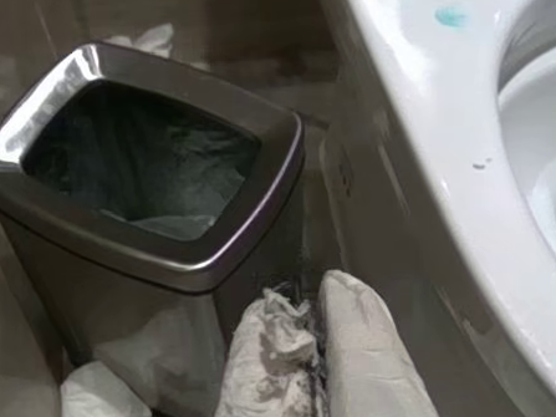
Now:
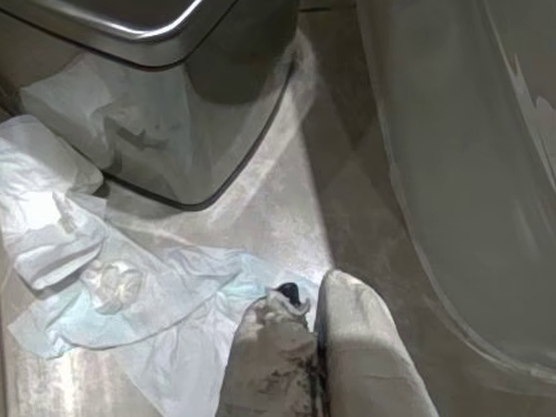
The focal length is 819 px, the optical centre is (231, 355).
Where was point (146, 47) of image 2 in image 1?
[188, 278]
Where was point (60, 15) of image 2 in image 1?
[133, 260]
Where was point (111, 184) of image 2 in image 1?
out of view
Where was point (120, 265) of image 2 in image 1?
out of view
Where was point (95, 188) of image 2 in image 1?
out of view
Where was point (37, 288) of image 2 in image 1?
out of view
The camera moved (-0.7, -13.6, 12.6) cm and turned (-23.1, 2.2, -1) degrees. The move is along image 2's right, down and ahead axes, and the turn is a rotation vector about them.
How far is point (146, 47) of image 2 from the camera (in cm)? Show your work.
Same point in image 1: (188, 278)
Lens distortion: small
Without the rotation = (188, 278) rotated by (23.1, -2.2, 1) degrees = (153, -91)
Parallax in y = -91 - 47 = -138 px
Pixels from centre = -91 - 355 = -446 px
Depth = (focal length × move down - pixels from centre × move ahead) / parallax = (819 × (-13.6) - (-446) × 12.6) / (-138) = (-11138.4 - (-5619.6)) / (-138) = -5518.8 / (-138) = 40.0 cm
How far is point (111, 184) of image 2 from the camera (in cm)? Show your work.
Same point in image 1: out of view, so can't triangulate
Depth ≈ 70.9 cm
